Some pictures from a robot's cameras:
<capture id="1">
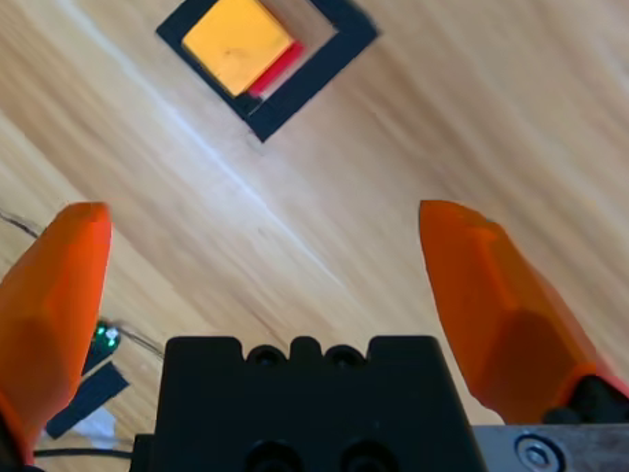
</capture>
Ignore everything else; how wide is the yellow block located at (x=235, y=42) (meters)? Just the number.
0.041
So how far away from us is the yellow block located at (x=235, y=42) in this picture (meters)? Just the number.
0.268
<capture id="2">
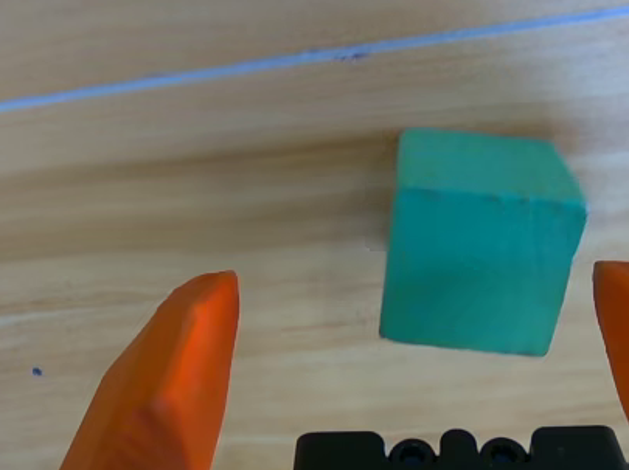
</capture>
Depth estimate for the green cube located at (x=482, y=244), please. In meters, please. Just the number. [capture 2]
0.130
